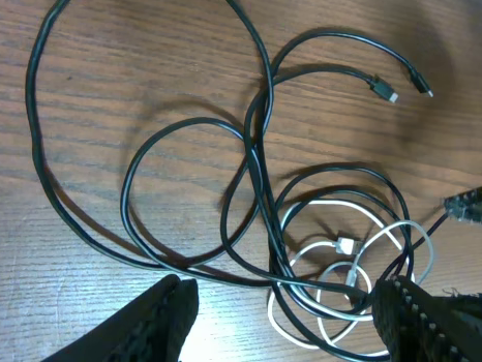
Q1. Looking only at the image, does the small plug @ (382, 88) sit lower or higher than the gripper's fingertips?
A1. higher

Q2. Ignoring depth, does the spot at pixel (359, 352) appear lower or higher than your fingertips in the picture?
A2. lower

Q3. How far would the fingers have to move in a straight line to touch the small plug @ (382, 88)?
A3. 244 mm

